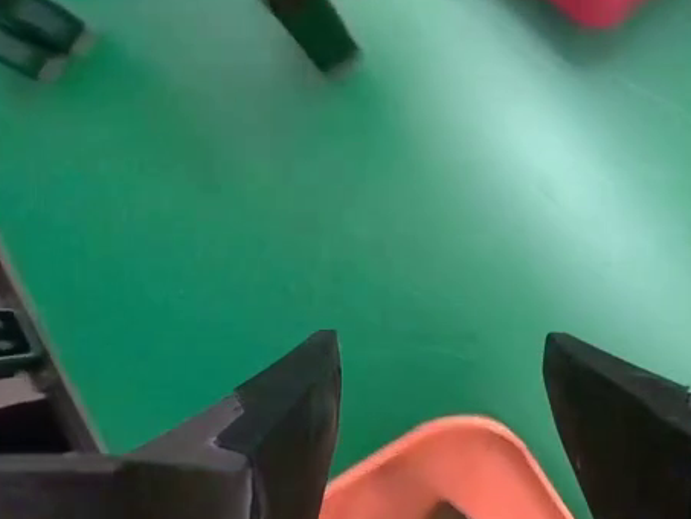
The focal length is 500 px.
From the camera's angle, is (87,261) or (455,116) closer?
(455,116)

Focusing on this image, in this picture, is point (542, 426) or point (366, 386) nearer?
point (542, 426)

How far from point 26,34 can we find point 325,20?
0.233 metres

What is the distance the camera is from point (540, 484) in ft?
0.878

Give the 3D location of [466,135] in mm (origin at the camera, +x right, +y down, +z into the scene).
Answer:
(77, -79, 311)

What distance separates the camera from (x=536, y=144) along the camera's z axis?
29.6cm

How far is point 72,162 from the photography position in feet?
1.364

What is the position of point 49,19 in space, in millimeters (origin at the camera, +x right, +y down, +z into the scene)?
(-218, -178, 391)

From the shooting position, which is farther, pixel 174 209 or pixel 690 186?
pixel 174 209

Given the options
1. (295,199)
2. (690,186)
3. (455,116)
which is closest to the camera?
(690,186)

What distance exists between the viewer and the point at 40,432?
391 mm

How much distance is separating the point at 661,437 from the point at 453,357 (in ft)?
0.798

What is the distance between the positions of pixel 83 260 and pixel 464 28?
329 mm

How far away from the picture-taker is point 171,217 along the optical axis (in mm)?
379

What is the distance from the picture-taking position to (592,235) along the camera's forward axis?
27.9 centimetres

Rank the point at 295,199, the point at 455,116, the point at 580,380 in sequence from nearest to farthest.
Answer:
the point at 580,380
the point at 455,116
the point at 295,199

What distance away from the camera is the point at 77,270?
403 mm

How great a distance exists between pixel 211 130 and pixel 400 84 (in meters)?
0.144

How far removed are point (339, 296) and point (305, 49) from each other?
6.61 inches

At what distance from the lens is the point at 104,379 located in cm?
38.5

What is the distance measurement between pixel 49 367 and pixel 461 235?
32.8 centimetres

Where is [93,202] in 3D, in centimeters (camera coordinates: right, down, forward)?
(-19.4, -4.4, 40.4)

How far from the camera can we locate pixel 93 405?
0.386 metres
